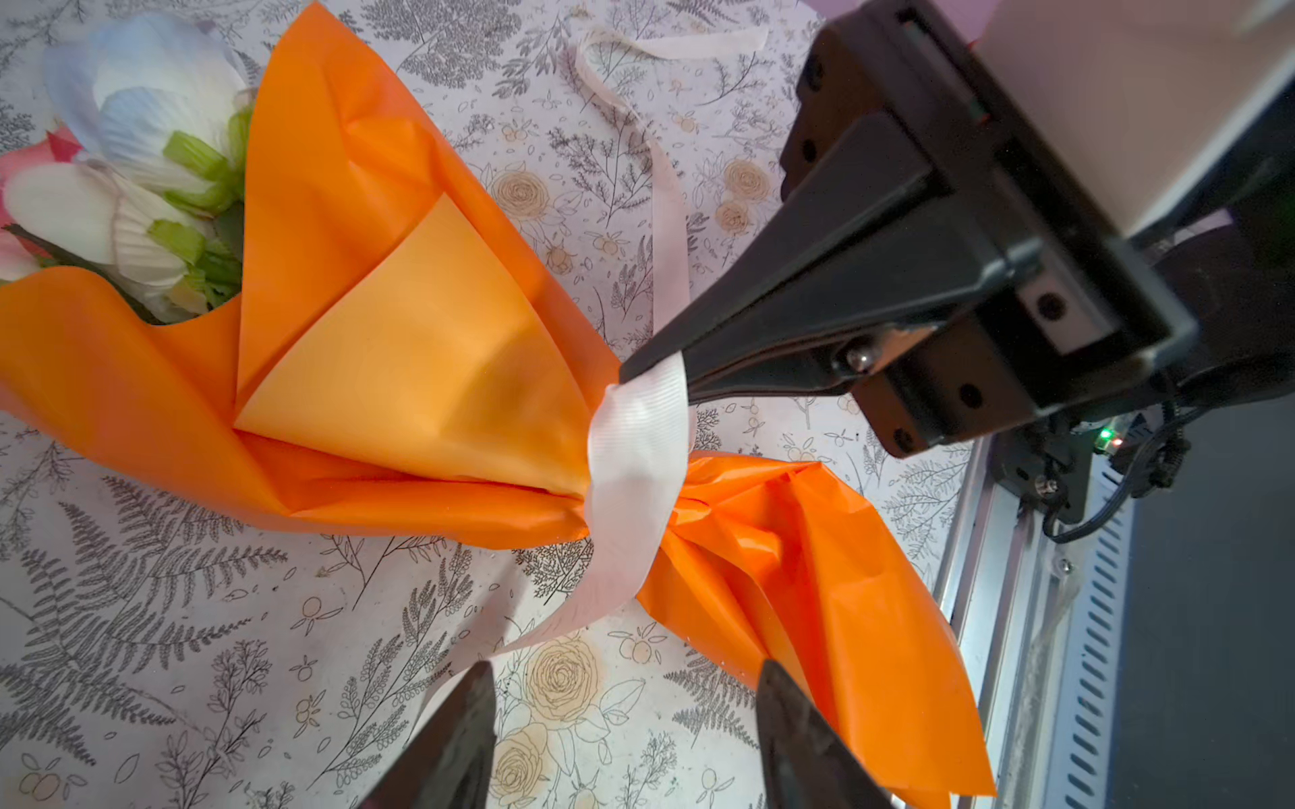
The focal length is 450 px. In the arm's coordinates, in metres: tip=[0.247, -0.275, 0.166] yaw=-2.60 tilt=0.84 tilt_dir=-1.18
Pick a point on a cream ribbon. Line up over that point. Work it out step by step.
Cream ribbon: pixel (635, 462)
Where the gripper would land: (573, 640)
Error right in the picture ≈ 0.003 m
Error up in the picture ≈ 0.046 m
Picture right, in the arm's axes = (cos(yaw), sin(yaw)) = (cos(-2.60), sin(-2.60)) = (-0.857, -0.516)
Picture up, in the arm's axes = (-sin(yaw), cos(yaw)) = (0.516, -0.857)
Move = error right * picture right + error up * picture up = 0.003 * (-0.857, -0.516) + 0.046 * (0.516, -0.857) = (0.021, -0.041) m
Target = tip + move = (0.247, -0.275) + (0.021, -0.041) = (0.268, -0.316) m
Length of the move = sqrt(0.021^2 + (-0.041)^2) = 0.046 m
Lined up before the move (within 0.02 m)? 0.046 >= 0.02, so no
